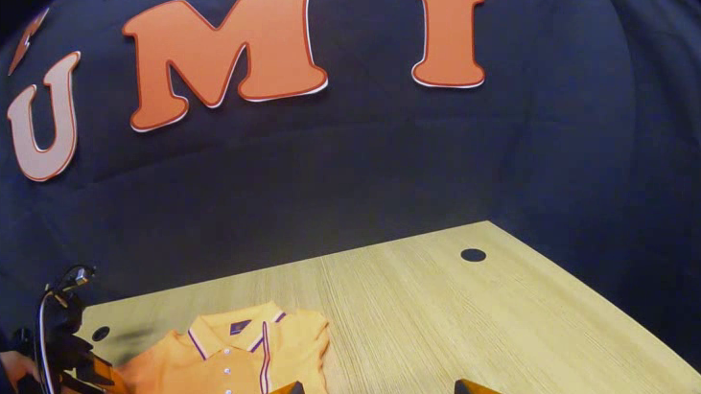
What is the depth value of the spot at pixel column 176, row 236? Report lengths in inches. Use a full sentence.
The spot at pixel column 176, row 236 is at a depth of 22.3 in.
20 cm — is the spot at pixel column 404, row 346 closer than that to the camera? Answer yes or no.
no
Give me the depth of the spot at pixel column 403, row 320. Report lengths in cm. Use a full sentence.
Along the camera's viewing axis, the spot at pixel column 403, row 320 is 41.7 cm out.
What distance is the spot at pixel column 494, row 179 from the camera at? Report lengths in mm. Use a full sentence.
The spot at pixel column 494, row 179 appears at a camera distance of 667 mm.
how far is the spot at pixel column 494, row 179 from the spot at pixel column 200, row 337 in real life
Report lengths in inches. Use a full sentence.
distance from the spot at pixel column 200, row 337 to the spot at pixel column 494, row 179 is roughly 27.8 in
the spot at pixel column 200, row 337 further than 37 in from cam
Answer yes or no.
no
